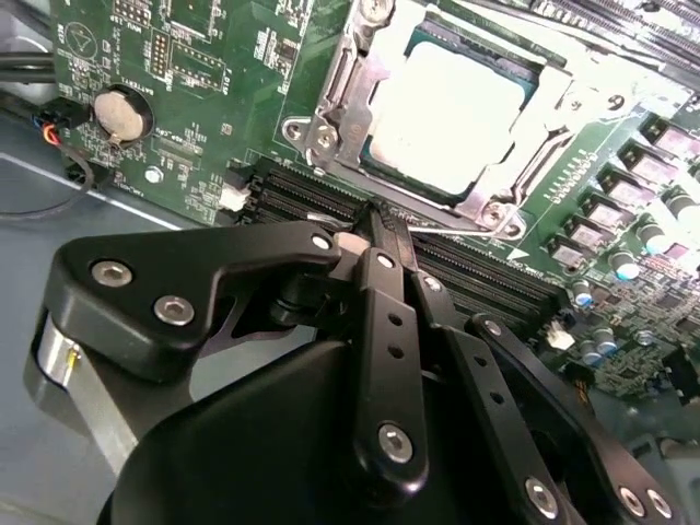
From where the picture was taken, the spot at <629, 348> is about 203 millimetres away.
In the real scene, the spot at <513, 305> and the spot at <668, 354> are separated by 79 millimetres, point to point.
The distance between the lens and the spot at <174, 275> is 79 millimetres.
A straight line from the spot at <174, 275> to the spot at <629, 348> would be 210 millimetres long.
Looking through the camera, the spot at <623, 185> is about 149 millimetres away.
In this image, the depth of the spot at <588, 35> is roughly 128 millimetres.
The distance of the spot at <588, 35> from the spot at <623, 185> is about 52 millimetres.
